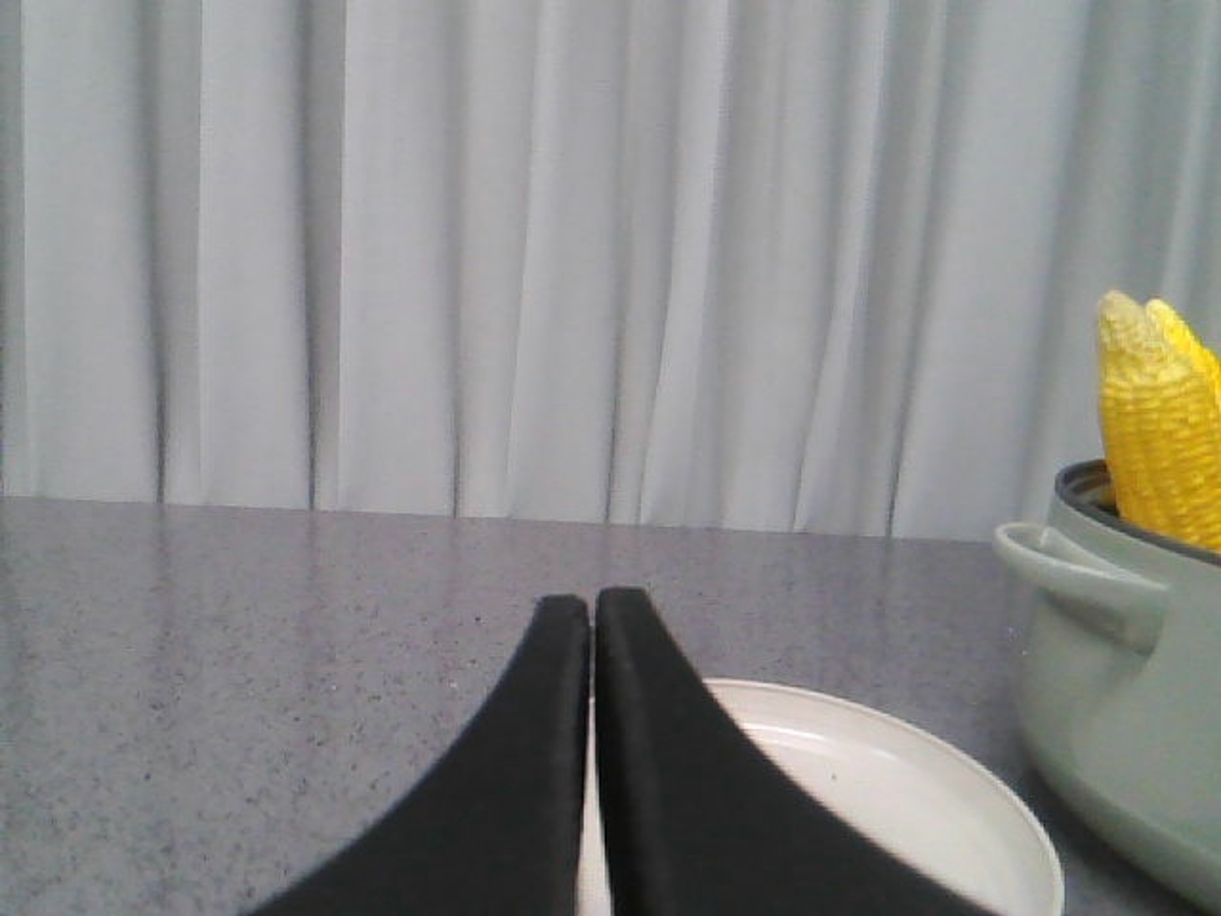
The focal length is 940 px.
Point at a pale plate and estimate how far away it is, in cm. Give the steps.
Location: (909, 791)
Edge pixels: (721, 679), (1061, 883)
Size in the image = sqrt((1061 - 721)**2 + (883 - 679)**2) = 397 px
Actual size ~ 16.7 cm
Depth = focal length * actual size / size in the image = 940 * 16.7 / 397 = 39.5 cm
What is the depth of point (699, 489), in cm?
79.9
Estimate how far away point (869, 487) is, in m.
0.81
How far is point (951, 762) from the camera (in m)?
0.40
